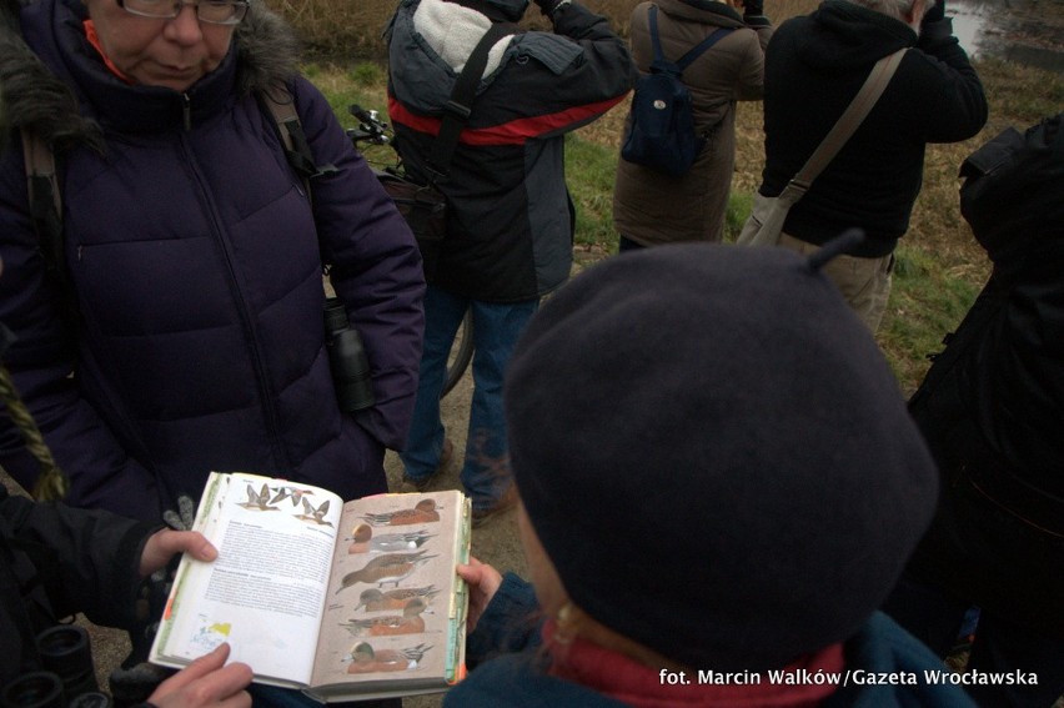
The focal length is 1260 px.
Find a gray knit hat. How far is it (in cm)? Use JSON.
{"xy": [714, 455], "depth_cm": 80.2}
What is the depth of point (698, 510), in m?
0.806
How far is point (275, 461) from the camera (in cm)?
137.7
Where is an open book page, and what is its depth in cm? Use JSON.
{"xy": [254, 578], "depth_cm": 115.6}
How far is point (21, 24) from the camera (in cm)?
123.7
